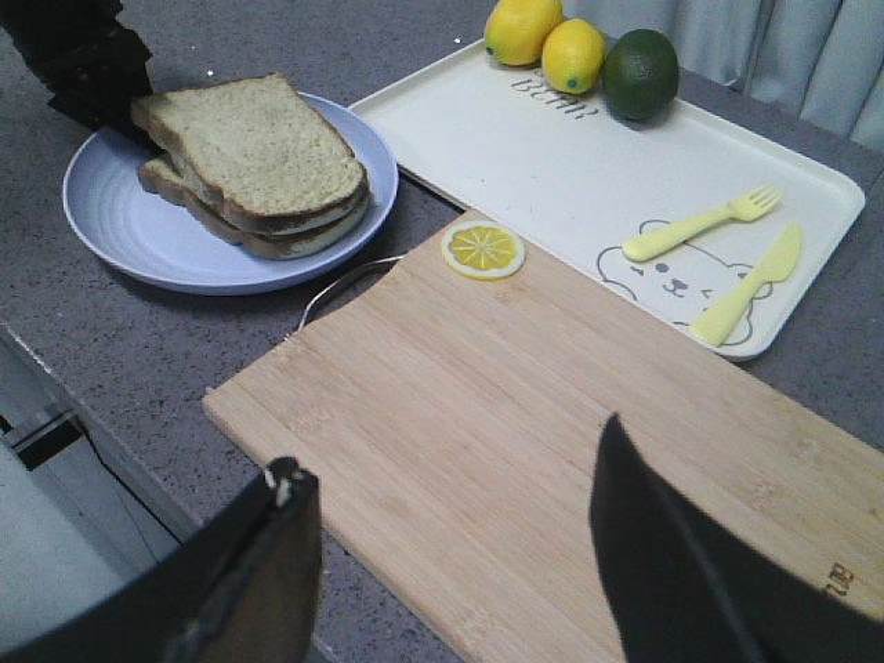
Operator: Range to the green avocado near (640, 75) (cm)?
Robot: about 58.3 cm
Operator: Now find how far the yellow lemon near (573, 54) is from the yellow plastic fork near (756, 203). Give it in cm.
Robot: about 20.6 cm
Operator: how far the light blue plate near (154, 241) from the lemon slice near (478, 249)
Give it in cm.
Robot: about 22.3 cm
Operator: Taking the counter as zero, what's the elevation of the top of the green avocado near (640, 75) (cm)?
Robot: about 6.9 cm
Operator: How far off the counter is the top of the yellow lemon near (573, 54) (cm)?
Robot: about 5.8 cm
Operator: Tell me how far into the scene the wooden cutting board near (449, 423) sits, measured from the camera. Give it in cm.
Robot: about 37.6 cm
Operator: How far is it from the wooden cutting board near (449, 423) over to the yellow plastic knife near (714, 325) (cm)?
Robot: about 20.0 cm
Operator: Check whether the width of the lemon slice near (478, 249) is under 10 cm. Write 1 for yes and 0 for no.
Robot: 1
